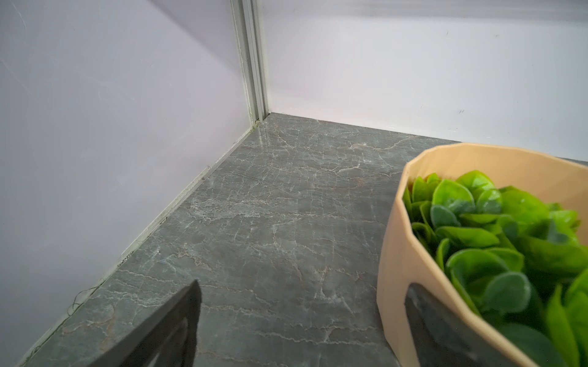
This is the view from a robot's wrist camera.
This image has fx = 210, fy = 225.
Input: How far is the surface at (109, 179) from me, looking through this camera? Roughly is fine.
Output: Looks like 23 centimeters.
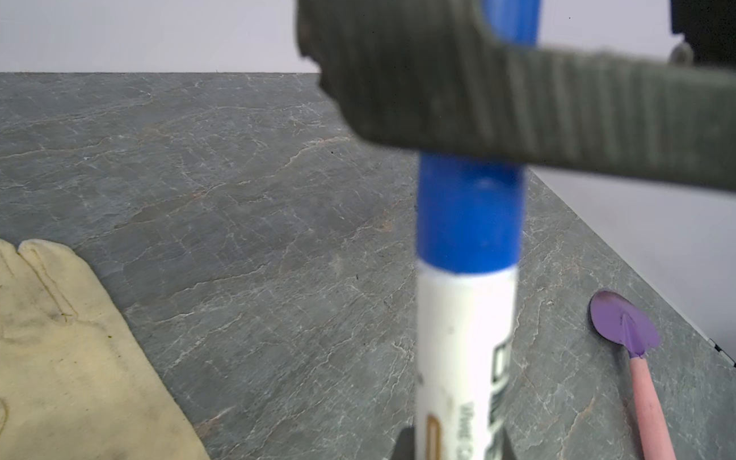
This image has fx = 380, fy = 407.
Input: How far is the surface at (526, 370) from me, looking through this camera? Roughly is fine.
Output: Looks like 34 centimeters.
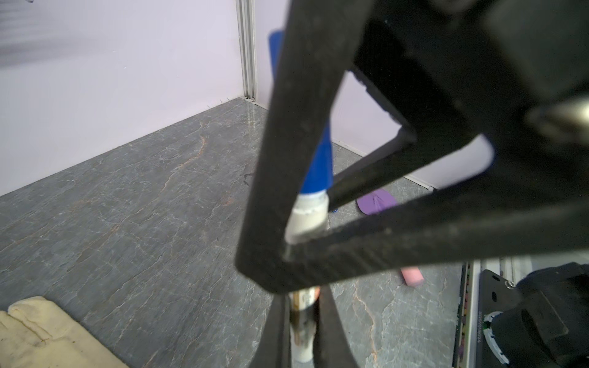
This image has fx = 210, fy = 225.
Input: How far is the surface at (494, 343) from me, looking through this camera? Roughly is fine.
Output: Looks like 26 centimeters.
